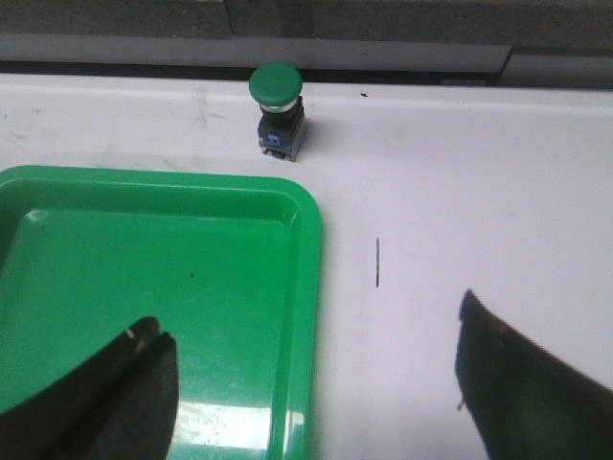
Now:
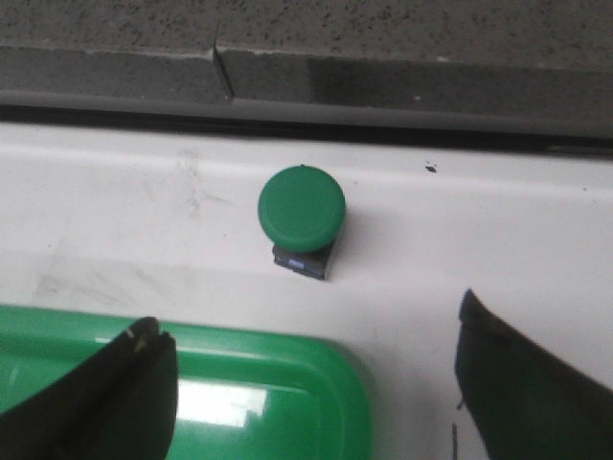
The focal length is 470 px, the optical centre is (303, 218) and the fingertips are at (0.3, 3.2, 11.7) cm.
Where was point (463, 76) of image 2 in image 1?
[369, 8]
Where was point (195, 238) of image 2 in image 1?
[204, 139]
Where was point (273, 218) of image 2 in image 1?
[258, 87]
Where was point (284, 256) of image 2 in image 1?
[265, 133]
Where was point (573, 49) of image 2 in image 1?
out of view
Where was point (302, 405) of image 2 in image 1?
[278, 232]
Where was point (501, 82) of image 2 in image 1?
[392, 13]
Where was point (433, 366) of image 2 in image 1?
[364, 207]
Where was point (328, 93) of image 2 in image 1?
[291, 27]
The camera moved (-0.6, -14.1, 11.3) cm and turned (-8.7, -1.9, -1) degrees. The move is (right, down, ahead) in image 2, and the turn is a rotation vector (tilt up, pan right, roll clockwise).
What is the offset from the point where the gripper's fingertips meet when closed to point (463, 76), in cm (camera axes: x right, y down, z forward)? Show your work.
Match in image 1: (369, 8)
Lens distortion: small
Without the rotation = (369, 8) rotated by (8.7, 1.9, 1) degrees = (396, -85)
Disparity in y = -85 - 76 = -161 px
Pixels from centre = -85 - 218 = -303 px
Depth = (focal length · move down - pixels from centre · move ahead) / disparity = (470 · (-14.1) - (-303) · 11.3) / (-161) = (-6627 - (-3423.9)) / (-161) = -3203.1 / (-161) = 19.9 cm
Right of the camera = (x - centre x) · depth / focal length = (463 - 303) · 19.9 / 470 = 6.8 cm
Down from the camera = (y - centre y) · depth / focal length = (76 - 218) · 19.9 / 470 = -6.0 cm
Offset = (right, down, depth) - fingertips = (6.8, -6.0, 19.9) - (0.3, 3.2, 11.7) = (6.5, -9.2, 8.2) cm
Would closing now pinch that exact spot? no
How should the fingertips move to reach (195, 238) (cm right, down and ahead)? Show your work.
Match in image 1: (204, 139)
Lens distortion: small
Without the rotation = (204, 139) rotated by (8.7, 1.9, 1) degrees = (219, 62)
Disparity in y = 62 - 238 = -176 px
Pixels from centre = 62 - 218 = -156 px
Depth = (focal length · move down - pixels from centre · move ahead) / disparity = (470 · (-14.1) - (-156) · 11.3) / (-176) = (-6627 - (-1762.8)) / (-176) = -4864.2 / (-176) = 27.6 cm
Right of the camera = (x - centre x) · depth / focal length = (195 - 303) · 27.6 / 470 = -6.3 cm
Down from the camera = (y - centre y) · depth / focal length = (238 - 218) · 27.6 / 470 = 1.2 cm
Offset = (right, down, depth) - fingertips = (-6.3, 1.2, 27.6) - (0.3, 3.2, 11.7) = (-6.6, -2.0, 15.9) cm
Would closing now pinch that exact spot? no
